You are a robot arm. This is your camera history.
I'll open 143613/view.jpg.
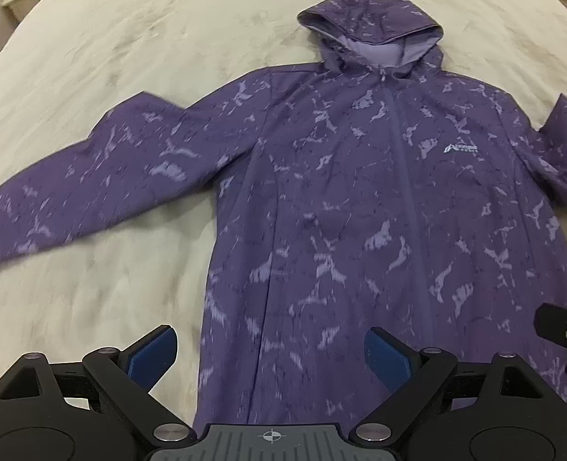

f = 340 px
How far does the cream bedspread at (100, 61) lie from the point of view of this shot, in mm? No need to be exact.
Approximately 469 millimetres.

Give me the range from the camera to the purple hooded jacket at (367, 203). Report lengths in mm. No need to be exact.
Approximately 355 millimetres.

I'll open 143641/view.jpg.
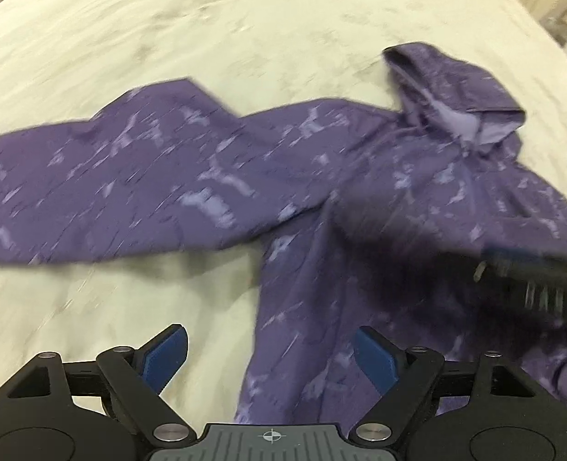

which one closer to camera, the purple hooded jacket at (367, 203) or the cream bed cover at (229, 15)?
The purple hooded jacket.

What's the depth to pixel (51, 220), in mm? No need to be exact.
Approximately 221 millimetres.

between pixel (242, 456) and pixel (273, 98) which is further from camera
Pixel (273, 98).

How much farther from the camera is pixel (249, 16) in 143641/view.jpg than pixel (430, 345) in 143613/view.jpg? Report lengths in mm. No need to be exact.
155 millimetres.

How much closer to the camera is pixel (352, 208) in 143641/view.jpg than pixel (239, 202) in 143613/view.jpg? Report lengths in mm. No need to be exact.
48 millimetres.

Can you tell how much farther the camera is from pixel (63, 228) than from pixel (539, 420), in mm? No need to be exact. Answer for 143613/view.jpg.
Approximately 282 millimetres.

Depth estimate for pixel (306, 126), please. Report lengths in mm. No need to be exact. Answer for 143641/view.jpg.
Approximately 324 millimetres.

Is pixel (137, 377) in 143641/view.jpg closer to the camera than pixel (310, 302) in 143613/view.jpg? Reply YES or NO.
YES.

